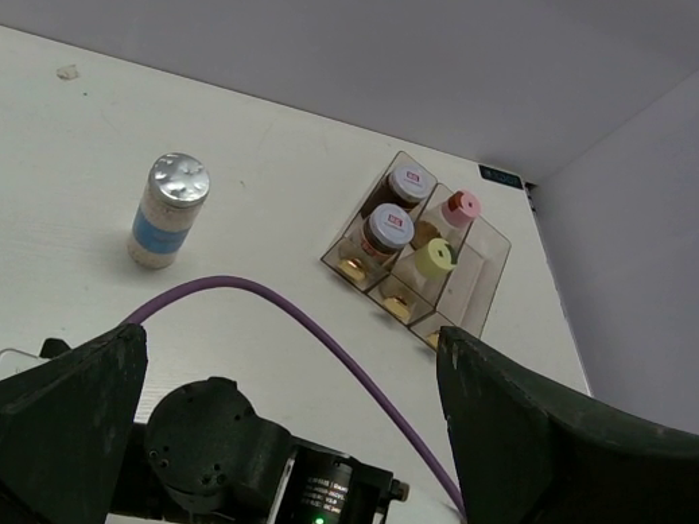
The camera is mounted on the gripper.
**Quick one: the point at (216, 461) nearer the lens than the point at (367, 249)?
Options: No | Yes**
Yes

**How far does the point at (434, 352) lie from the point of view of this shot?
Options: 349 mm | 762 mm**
762 mm

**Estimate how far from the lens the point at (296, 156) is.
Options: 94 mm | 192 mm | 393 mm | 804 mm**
804 mm

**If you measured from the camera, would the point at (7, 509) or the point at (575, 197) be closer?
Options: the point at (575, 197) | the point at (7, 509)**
the point at (7, 509)

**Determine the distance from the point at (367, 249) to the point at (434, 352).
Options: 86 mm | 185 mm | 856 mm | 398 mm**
185 mm

